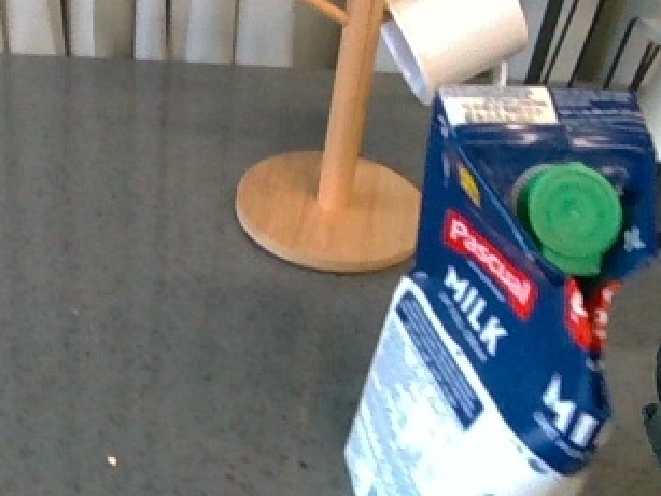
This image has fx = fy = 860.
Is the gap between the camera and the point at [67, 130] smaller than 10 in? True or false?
False
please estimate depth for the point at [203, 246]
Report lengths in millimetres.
530
